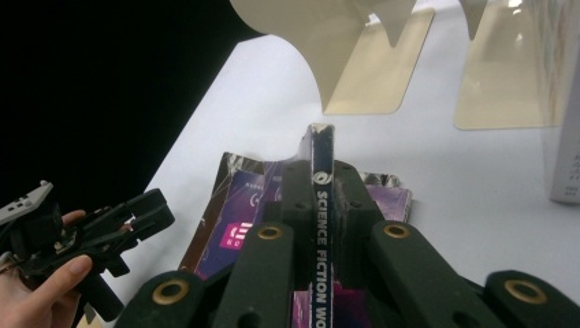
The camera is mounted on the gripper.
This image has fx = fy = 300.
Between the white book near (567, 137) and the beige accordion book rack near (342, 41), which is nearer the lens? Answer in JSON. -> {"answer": "white book"}
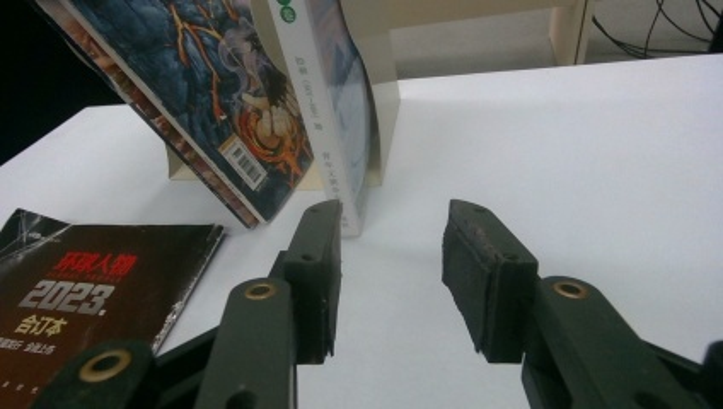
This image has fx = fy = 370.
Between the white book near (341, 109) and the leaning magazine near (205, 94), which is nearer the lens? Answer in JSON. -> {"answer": "white book"}
